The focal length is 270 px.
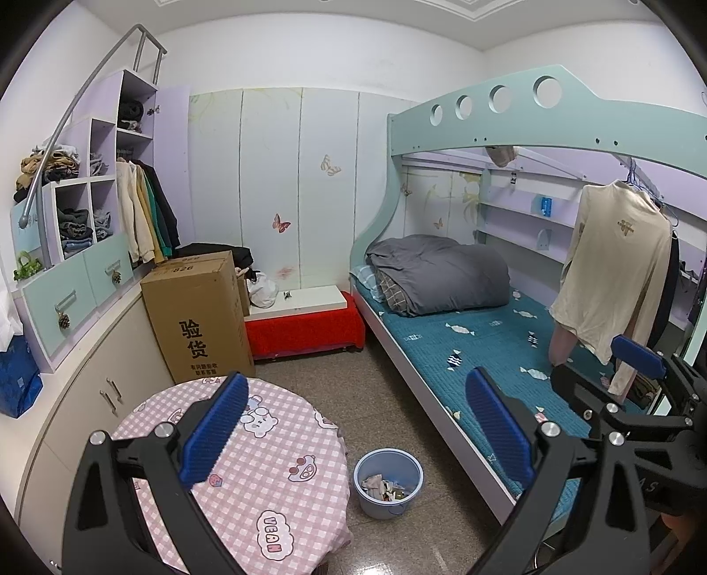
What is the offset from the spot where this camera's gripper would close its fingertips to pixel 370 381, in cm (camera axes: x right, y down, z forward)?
(9.1, 50.0, 151.4)

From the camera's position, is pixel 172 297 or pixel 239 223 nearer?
pixel 172 297

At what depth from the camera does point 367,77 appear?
1490 millimetres

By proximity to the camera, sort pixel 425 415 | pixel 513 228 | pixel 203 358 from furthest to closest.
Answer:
pixel 513 228 → pixel 425 415 → pixel 203 358

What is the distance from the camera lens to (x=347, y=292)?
6.957 ft

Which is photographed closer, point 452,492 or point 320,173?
point 452,492

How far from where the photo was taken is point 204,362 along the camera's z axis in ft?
4.016

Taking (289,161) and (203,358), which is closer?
(203,358)

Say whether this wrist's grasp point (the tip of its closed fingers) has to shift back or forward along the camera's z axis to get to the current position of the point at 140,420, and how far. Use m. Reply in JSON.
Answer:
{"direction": "forward", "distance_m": 0.327}

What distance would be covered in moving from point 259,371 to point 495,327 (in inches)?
59.51

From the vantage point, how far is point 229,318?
119.1 centimetres

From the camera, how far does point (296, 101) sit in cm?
144.4

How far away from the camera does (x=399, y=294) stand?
148.7 centimetres

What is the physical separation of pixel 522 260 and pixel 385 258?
43.84 inches

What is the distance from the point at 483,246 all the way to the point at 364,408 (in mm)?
1283

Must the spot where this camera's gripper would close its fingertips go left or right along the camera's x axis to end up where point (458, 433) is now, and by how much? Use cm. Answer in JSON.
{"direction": "right", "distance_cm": 36.3}

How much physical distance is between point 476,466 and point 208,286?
1277 millimetres

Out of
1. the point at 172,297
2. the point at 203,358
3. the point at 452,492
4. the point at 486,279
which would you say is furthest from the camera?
the point at 486,279

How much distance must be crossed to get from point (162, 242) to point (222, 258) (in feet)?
1.258

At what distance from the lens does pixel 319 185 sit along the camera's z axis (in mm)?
1739

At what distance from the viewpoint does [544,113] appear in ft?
1.845

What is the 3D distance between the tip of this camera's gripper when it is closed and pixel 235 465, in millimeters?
467

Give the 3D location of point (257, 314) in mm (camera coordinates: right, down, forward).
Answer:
(-620, 115, 1626)

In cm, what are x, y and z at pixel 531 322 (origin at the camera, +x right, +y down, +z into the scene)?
(109.2, 16.1, 144.0)

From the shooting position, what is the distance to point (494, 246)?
212.7cm

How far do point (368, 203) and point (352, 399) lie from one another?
1.324 meters

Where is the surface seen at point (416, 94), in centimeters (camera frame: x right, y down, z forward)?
(45.6, -154.2, 162.8)
